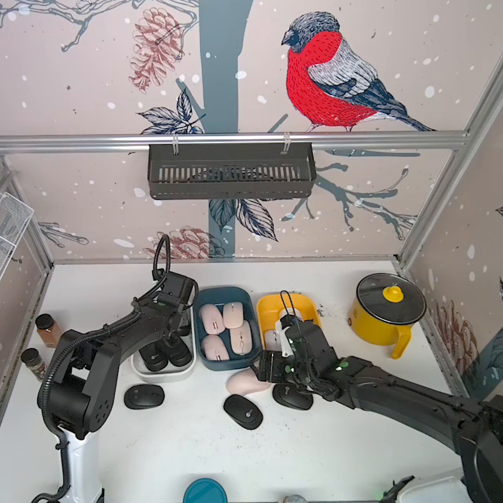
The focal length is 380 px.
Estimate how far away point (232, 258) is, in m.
1.28
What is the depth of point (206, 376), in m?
0.97
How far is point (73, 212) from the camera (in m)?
1.11
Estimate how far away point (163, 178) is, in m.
0.95
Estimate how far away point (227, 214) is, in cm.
116.1
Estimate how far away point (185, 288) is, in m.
0.82
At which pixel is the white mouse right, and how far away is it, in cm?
(272, 337), 101.4 cm
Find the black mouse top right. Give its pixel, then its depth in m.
(287, 393), 0.904 m
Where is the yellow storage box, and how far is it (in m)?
(306, 307), 1.042 m
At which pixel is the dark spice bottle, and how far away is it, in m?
(29, 356), 0.893 m
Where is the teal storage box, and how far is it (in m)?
(227, 322), 1.042 m
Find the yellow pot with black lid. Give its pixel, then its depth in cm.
(386, 309), 95.5 cm
